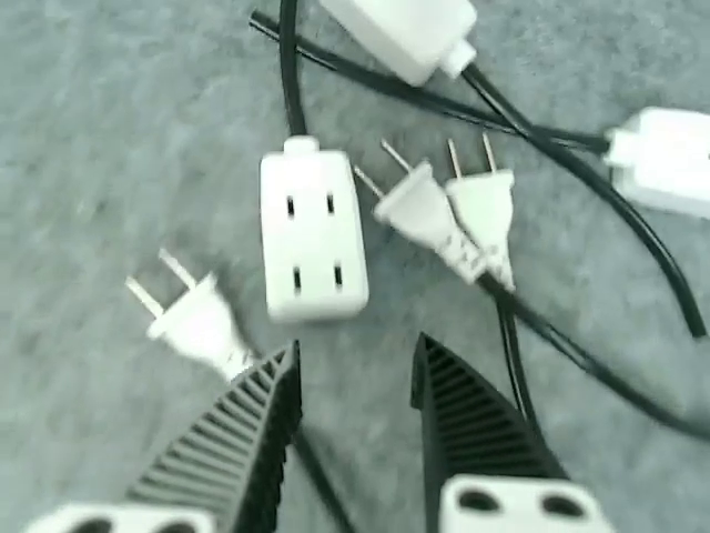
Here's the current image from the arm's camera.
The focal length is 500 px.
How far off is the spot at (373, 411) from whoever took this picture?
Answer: 15.5 centimeters
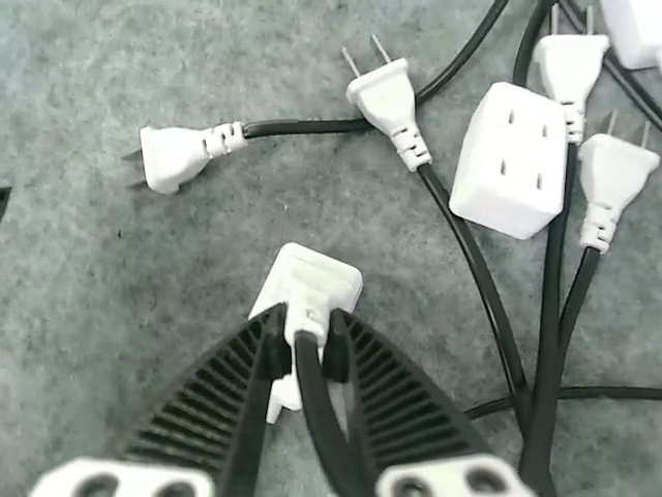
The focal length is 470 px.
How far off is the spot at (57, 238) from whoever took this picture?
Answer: 18.5 centimeters
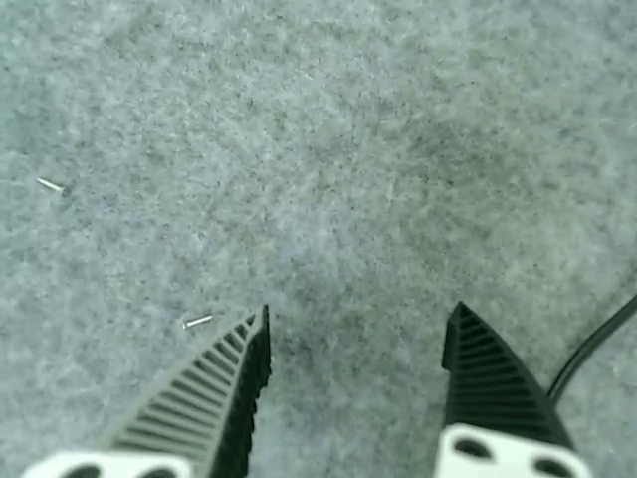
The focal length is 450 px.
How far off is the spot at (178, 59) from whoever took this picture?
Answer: 12.8 centimeters
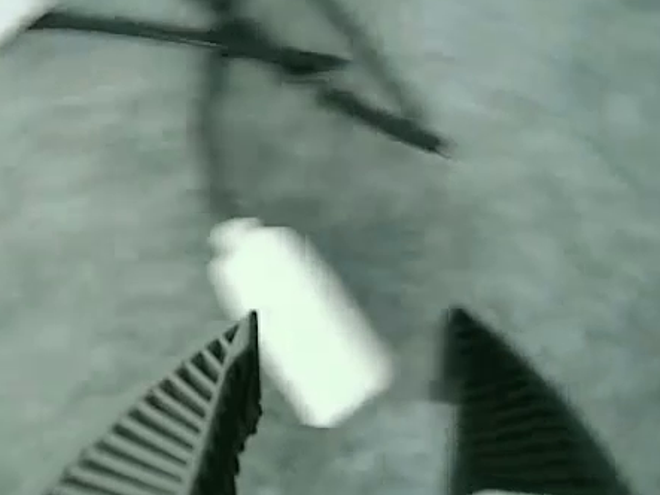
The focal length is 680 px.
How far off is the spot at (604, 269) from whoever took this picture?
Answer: 17.1 centimeters
